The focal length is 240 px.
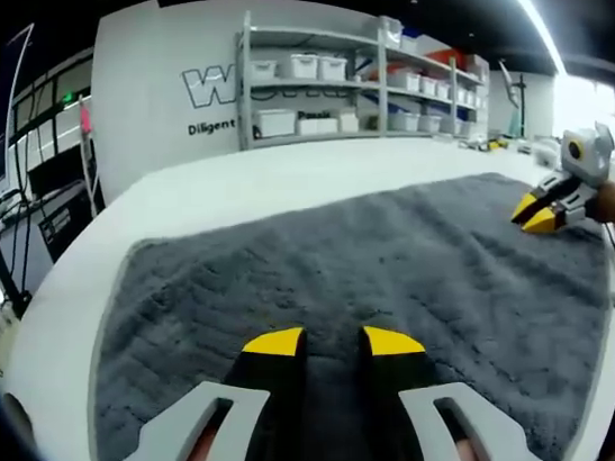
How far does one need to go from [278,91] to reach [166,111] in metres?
1.298

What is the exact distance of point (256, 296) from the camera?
161 mm

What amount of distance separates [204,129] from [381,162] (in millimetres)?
2354

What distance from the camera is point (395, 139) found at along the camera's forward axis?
3.832ft

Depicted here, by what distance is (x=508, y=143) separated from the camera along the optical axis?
1.045m

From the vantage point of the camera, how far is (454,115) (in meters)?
2.925

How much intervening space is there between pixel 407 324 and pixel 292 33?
2512mm

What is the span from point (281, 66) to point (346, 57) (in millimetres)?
1076

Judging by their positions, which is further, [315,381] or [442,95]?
[442,95]

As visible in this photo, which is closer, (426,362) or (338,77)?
(426,362)

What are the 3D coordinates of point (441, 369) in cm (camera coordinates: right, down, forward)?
(6.6, 7.2, 9.2)

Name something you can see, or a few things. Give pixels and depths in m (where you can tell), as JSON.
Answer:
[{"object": "dark rack", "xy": [35, 170]}, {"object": "white table", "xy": [237, 187], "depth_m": 0.439}, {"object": "lettered wall", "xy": [159, 91], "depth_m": 1.882}]

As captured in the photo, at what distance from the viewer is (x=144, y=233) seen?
28.0 cm

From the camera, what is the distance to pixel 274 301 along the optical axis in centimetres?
15.5

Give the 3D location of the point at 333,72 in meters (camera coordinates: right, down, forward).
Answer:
(0.217, -1.553, 1.964)

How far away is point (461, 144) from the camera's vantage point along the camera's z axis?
99.7cm

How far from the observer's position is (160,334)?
126 mm

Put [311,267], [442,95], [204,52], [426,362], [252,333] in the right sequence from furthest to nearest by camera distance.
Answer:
[442,95], [204,52], [311,267], [252,333], [426,362]
